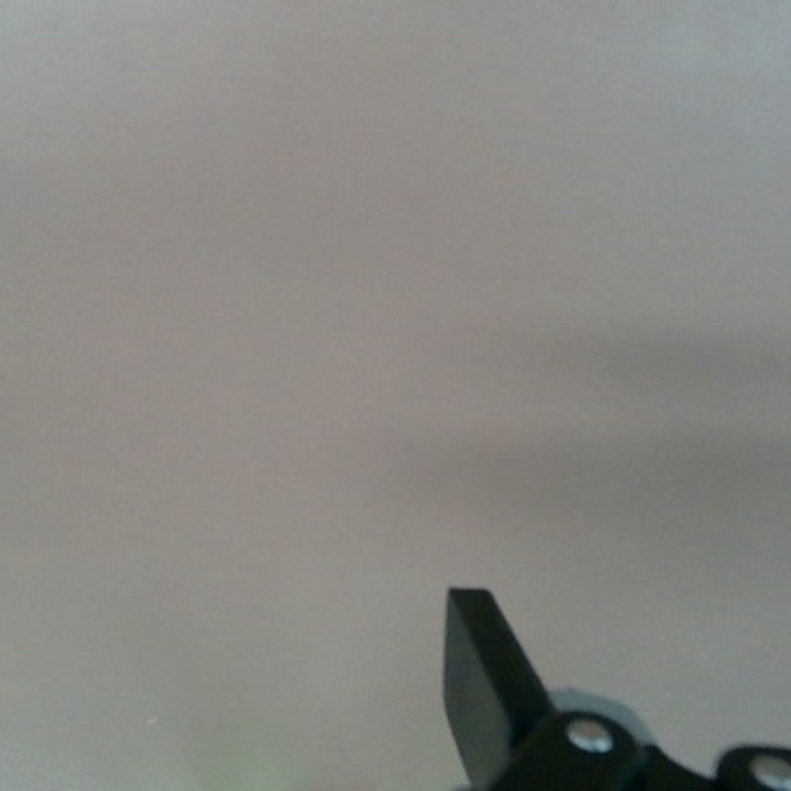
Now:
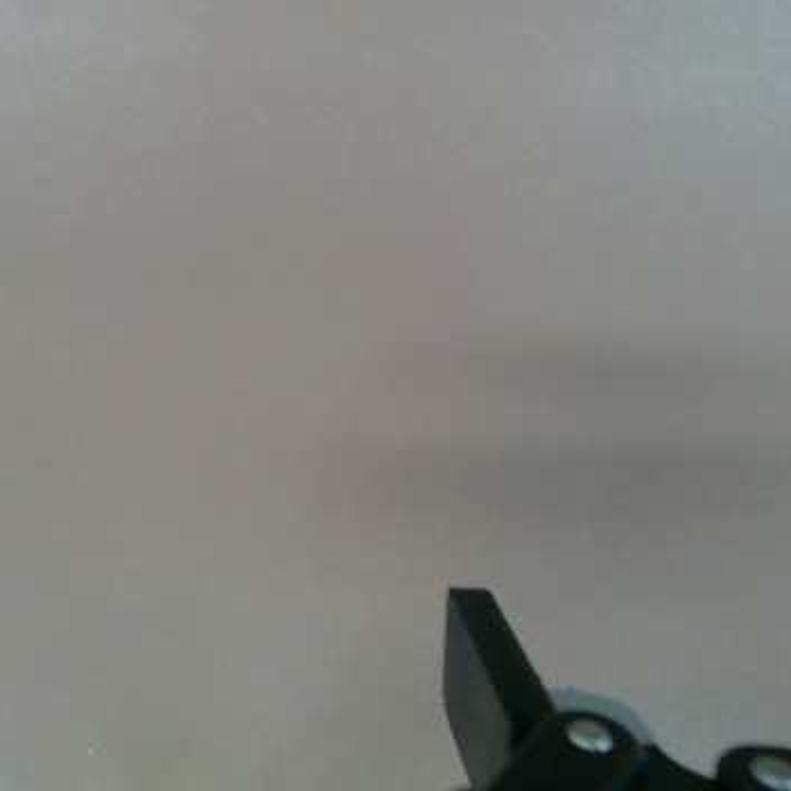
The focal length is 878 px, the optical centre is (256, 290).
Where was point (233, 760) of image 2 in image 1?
[295, 735]
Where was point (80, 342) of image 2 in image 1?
[147, 312]
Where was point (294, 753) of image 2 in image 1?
[357, 731]
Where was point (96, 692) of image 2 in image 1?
[159, 662]
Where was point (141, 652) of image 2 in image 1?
[204, 624]
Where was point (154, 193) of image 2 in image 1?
[224, 162]
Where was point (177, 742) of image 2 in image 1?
[239, 715]
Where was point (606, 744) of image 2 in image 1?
on the gripper
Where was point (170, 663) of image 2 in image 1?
[233, 636]
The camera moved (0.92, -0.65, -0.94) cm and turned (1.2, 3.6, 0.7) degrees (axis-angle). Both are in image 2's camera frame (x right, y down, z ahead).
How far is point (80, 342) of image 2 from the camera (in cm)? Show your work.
Same point in image 1: (147, 312)
Lens distortion: small
Without the rotation = (147, 312) rotated by (-1.2, -3.6, -0.7) degrees = (91, 332)
Parallax in x = 91 - 80 = 11 px
Pixels from centre = 91 - 256 = -165 px
Depth = (focal length * move right - pixels from centre * move ahead) / parallax = (878 * 0.92 - (-165) * (-0.94)) / 11 = (807.76 - 155.1) / 11 = 652.66 / 11 = 59.3 cm
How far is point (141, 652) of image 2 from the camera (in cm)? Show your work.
Same point in image 1: (204, 624)
Lens distortion: small
Without the rotation = (204, 624) rotated by (-1.2, -3.6, -0.7) degrees = (152, 648)
Parallax in x = 152 - 141 = 11 px
Pixels from centre = 152 - 256 = -104 px
Depth = (focal length * move right - pixels from centre * move ahead) / parallax = (878 * 0.92 - (-104) * (-0.94)) / 11 = (807.76 - 97.76) / 11 = 710 / 11 = 64.5 cm
